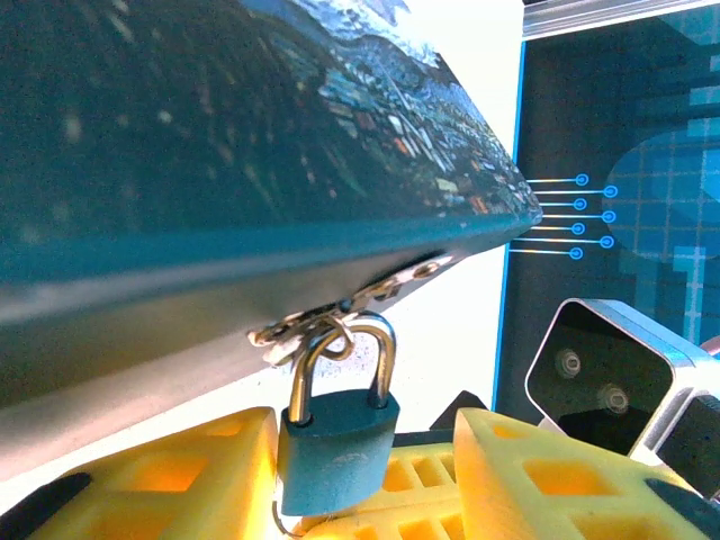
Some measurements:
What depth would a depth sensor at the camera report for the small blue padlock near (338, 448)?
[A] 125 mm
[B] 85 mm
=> [B]
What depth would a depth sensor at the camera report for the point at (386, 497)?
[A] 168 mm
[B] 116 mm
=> [B]
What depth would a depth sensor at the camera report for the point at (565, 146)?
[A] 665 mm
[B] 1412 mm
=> [A]
